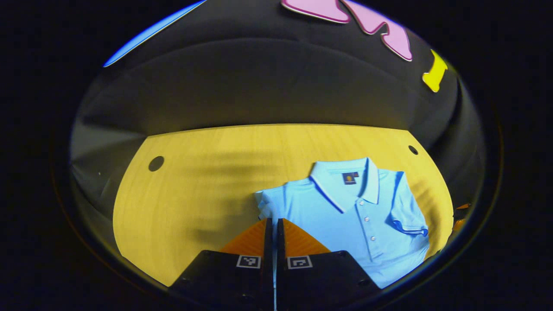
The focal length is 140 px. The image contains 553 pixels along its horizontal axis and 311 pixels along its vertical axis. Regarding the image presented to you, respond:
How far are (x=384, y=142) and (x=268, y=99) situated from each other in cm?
39.3

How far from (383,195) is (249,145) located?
1.074 feet

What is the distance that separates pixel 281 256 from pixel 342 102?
0.357 m

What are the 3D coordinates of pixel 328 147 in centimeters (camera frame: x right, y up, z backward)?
(12.7, 3.1, -31.7)

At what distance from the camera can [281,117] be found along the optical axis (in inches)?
13.40

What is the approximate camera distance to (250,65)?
0.196m

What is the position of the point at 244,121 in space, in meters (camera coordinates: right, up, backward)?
(-0.084, 0.113, -0.346)

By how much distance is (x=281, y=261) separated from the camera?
0.213 feet

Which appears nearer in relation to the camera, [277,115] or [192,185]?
[192,185]

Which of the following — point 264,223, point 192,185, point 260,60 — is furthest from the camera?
point 192,185

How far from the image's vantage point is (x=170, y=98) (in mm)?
227

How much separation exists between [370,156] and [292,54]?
325mm

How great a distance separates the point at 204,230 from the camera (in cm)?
17.9

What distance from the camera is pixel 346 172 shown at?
0.835ft

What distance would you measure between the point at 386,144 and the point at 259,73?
1.413 ft

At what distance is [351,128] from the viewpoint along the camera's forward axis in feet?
1.248

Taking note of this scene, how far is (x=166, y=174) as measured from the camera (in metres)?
0.246

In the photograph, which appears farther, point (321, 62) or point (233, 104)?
point (233, 104)

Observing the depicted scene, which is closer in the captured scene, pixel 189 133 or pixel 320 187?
pixel 320 187

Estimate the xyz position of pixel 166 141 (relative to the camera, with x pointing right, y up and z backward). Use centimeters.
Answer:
(-32.9, 5.7, -31.5)

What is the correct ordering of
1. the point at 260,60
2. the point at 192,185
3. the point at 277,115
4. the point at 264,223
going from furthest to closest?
1. the point at 277,115
2. the point at 192,185
3. the point at 260,60
4. the point at 264,223

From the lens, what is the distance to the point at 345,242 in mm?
159

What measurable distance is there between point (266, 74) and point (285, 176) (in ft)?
0.745
